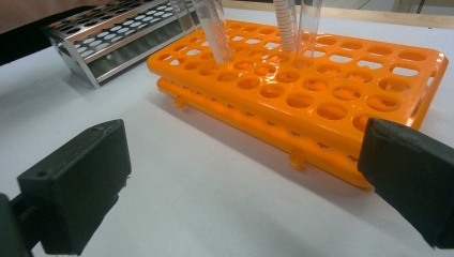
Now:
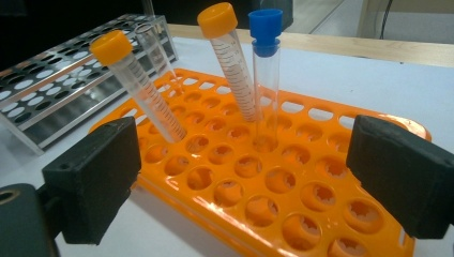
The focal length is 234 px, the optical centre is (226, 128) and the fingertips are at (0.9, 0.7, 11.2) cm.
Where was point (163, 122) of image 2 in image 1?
[220, 46]
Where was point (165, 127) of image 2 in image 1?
[220, 51]
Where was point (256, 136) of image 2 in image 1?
[295, 59]
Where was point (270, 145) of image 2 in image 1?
[307, 64]
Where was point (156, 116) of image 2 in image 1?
[216, 41]
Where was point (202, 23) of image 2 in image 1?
out of view
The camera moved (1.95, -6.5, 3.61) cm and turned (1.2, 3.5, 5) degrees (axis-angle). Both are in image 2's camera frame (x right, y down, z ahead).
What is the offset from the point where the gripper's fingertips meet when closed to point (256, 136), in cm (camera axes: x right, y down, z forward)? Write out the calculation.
Same point in image 1: (295, 59)
Lens distortion: small
Corrected for the turn = (295, 59) rotated by (-1.2, -3.5, -5) degrees = (273, 60)
Shift in y = 60 - 136 = -76 px
Pixels from centre = 60 - 128 = -68 px
Depth = (focal length * move down - pixels from centre * move ahead) / shift = (234 * (-6.5) - (-68) * 3.61) / (-76) = (-1521 - (-245.48)) / (-76) = -1275.52 / (-76) = 16.8 cm
Right of the camera = (x - centre x) * depth / focal length = (256 - 226) * 16.8 / 234 = 2.2 cm
Down from the camera = (y - centre y) * depth / focal length = (136 - 128) * 16.8 / 234 = 0.6 cm
Offset = (right, down, depth) - fingertips = (2.2, 0.6, 16.8) - (0.9, 0.7, 11.2) = (1.3, -0.1, 5.6) cm
Between the fingers? no
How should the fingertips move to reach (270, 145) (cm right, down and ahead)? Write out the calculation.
Same point in image 1: (307, 64)
Lens distortion: small
Corrected for the turn = (307, 64) rotated by (-1.2, -3.5, -5) degrees = (285, 64)
Shift in y = 64 - 145 = -81 px
Pixels from centre = 64 - 128 = -64 px
Depth = (focal length * move down - pixels from centre * move ahead) / shift = (234 * (-6.5) - (-64) * 3.61) / (-81) = (-1521 - (-231.04)) / (-81) = -1289.96 / (-81) = 15.9 cm
Right of the camera = (x - centre x) * depth / focal length = (270 - 226) * 15.9 / 234 = 3.0 cm
Down from the camera = (y - centre y) * depth / focal length = (145 - 128) * 15.9 / 234 = 1.2 cm
Offset = (right, down, depth) - fingertips = (3.0, 1.2, 15.9) - (0.9, 0.7, 11.2) = (2.1, 0.5, 4.7) cm
Between the fingers? no
